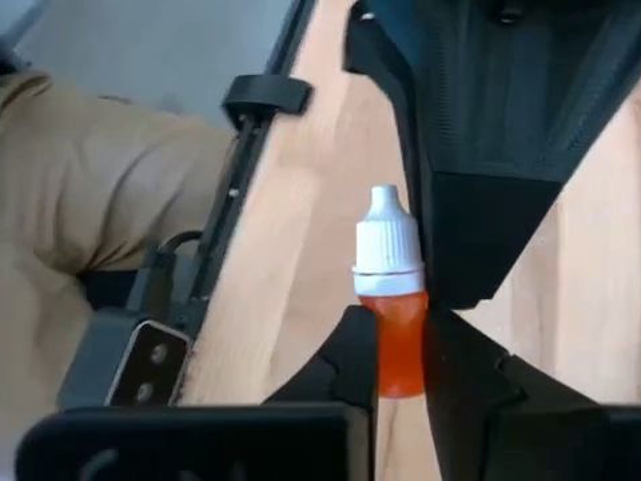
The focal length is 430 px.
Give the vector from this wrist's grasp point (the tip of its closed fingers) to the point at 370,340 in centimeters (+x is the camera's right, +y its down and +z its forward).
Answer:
(-1.0, 0.0, -2.7)

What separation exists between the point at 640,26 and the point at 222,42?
63.88 inches

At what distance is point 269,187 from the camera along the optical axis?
0.912 feet

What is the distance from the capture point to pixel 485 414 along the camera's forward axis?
0.200 ft

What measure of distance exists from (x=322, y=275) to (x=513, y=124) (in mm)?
175

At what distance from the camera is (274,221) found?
0.266 meters

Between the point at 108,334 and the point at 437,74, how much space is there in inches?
7.42

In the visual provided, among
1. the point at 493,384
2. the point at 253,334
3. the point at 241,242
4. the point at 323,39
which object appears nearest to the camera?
the point at 493,384

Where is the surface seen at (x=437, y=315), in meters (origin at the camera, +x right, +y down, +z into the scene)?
(0.026, 0.017, 0.093)

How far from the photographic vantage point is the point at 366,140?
0.914ft

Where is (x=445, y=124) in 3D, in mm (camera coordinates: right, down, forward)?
(24, -22, 80)

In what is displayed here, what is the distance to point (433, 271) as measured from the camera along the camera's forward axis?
0.306 ft

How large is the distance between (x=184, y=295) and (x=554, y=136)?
0.223 meters

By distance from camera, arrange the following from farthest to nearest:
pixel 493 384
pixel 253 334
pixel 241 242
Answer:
pixel 241 242 > pixel 253 334 > pixel 493 384

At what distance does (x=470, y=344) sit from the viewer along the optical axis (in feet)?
0.252

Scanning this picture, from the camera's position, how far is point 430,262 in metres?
0.093

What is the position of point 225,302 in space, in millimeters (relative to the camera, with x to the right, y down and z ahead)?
(-53, 35, 249)

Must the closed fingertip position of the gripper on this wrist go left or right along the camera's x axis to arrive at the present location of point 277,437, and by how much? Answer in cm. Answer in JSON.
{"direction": "left", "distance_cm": 2.3}

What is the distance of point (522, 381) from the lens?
2.45 inches

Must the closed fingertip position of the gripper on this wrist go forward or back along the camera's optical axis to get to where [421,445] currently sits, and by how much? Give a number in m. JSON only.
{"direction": "forward", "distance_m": 0.090}

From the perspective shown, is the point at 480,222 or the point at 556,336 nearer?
the point at 480,222

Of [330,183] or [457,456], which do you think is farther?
[330,183]

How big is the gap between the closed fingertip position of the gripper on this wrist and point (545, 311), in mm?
143

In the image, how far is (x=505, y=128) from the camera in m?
0.079

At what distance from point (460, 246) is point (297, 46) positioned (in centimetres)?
28.5

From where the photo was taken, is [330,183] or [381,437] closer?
[381,437]
